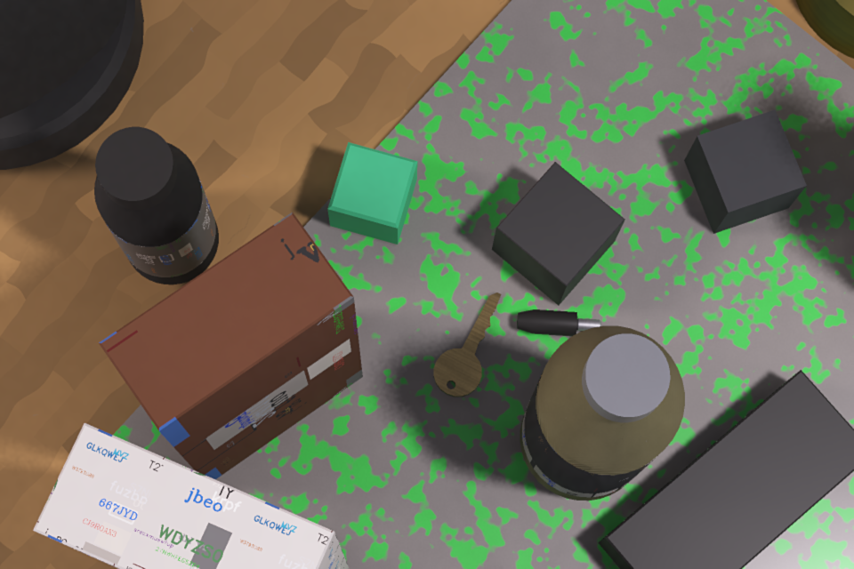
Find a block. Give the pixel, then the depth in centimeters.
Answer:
[373,193], 77.0 centimeters

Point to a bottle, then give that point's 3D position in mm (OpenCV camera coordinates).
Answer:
[155,206], at (-107, -31, 699)

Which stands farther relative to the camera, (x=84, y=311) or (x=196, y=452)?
(x=84, y=311)

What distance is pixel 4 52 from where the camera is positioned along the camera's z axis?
0.707 meters

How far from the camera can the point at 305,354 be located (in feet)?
2.162

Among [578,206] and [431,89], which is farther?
[431,89]

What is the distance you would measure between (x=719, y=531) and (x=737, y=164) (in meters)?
0.158

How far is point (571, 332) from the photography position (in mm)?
781

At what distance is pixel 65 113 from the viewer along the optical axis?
0.775 meters

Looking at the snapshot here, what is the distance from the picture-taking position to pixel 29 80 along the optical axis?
74.3cm

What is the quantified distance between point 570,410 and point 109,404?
23.1cm

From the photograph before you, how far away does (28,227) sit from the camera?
79.9 cm

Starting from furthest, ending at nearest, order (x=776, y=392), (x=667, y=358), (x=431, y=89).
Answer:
(x=431, y=89) → (x=776, y=392) → (x=667, y=358)

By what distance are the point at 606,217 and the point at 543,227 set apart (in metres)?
0.028

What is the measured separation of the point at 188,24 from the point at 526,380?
228mm

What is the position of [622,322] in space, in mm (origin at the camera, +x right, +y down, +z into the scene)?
(87, 17, 791)

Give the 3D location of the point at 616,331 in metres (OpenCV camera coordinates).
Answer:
(0.072, 0.018, 0.671)

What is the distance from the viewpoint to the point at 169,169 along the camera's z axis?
2.250ft

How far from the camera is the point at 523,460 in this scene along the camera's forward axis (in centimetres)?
77.6
